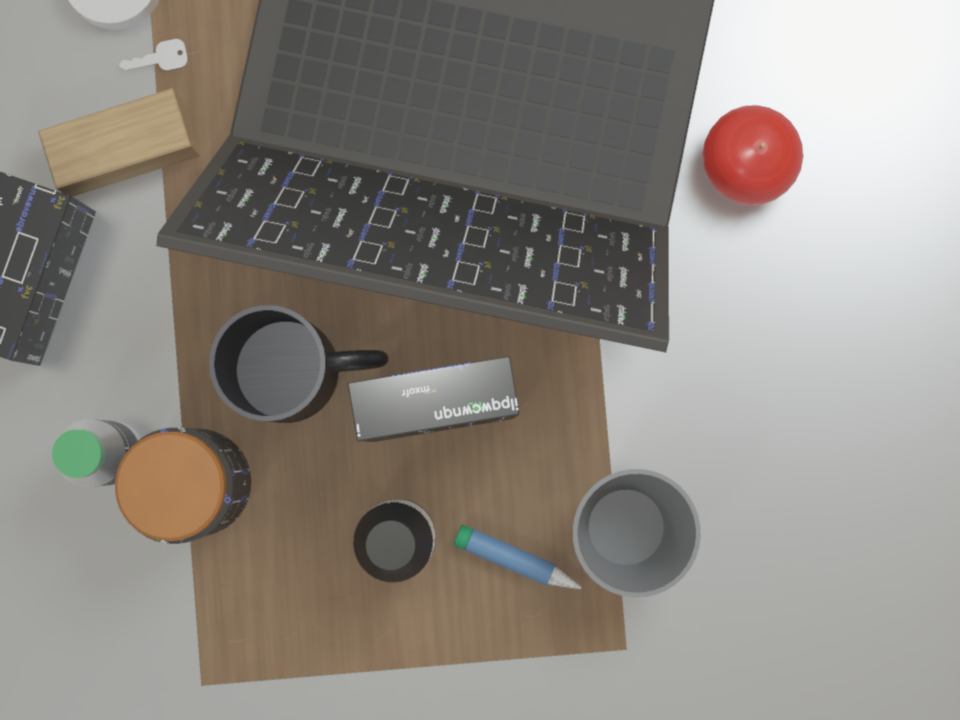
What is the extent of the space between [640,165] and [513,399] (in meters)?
0.25

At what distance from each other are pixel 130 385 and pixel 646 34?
0.42 metres

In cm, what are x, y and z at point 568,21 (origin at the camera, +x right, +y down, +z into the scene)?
(6.0, -23.0, 118.2)

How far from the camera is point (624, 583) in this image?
3.663 ft

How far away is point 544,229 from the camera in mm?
1128

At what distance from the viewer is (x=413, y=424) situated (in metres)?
1.00

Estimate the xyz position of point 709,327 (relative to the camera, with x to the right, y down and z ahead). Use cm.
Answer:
(15.6, -2.2, 118.5)

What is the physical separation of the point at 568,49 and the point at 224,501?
0.38m

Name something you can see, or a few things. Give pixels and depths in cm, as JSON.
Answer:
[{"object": "mug", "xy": [279, 365], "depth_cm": 117.8}, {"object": "cup", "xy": [636, 533], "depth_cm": 117.4}]

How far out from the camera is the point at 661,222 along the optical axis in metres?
1.18

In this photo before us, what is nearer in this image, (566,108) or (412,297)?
(412,297)

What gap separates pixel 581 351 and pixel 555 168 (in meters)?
0.12

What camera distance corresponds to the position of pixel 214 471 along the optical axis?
106.2 cm

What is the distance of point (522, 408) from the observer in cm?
118.1

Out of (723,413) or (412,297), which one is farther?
(723,413)

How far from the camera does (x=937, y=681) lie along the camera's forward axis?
1174 mm

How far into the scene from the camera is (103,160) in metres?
1.15
